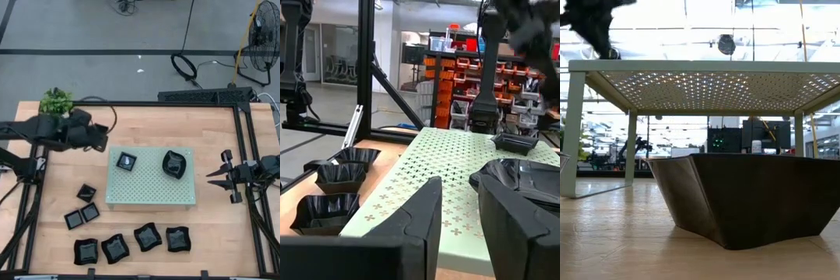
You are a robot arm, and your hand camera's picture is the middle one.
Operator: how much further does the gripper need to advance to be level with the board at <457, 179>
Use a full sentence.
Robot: For the fingertips to be even with the board at <457, 179>, the arm must advance 13.8 centimetres.
